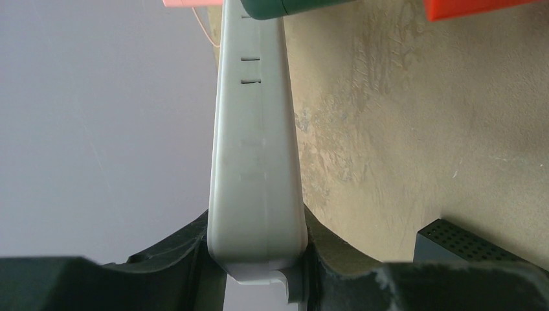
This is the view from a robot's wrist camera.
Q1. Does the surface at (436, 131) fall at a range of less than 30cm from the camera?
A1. yes

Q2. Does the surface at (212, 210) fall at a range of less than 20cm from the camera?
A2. yes

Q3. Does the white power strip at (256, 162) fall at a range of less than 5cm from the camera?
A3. no

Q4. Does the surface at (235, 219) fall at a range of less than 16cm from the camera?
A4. yes

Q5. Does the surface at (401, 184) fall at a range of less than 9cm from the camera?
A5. no

